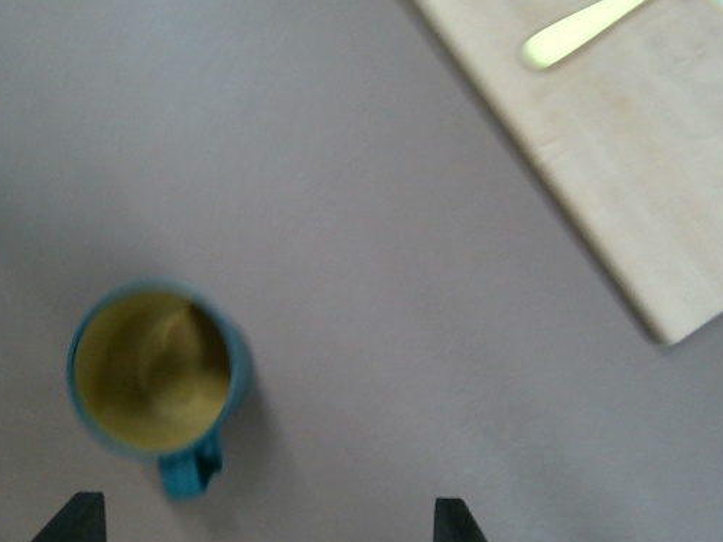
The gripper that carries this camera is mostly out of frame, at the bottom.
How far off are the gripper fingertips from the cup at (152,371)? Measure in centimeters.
21.2
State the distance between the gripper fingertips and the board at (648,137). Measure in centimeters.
34.8
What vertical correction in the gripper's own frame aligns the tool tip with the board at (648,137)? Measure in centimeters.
16.0 up
